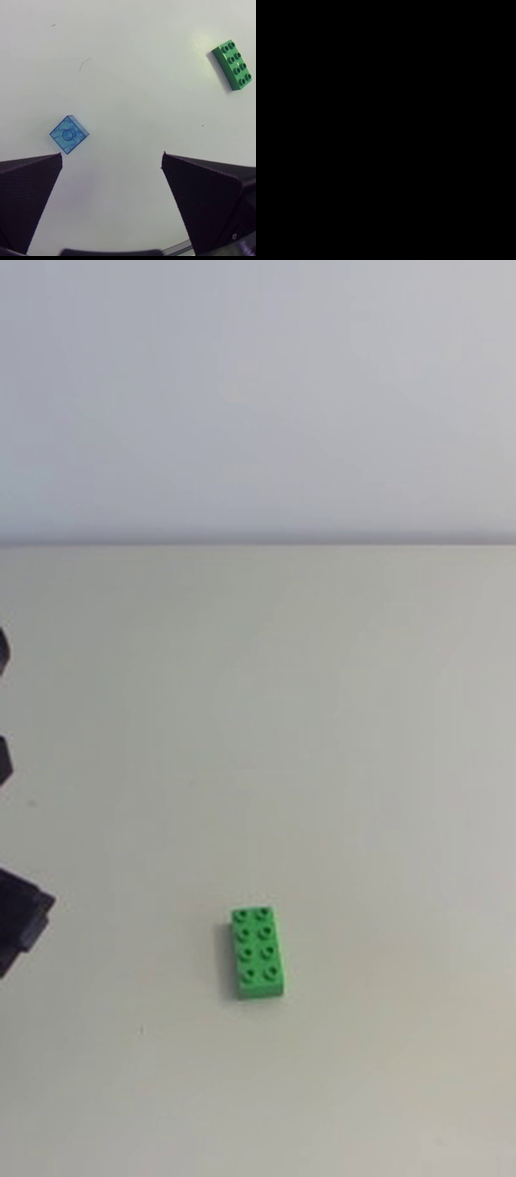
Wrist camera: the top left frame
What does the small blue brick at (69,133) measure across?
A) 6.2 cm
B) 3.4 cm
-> B
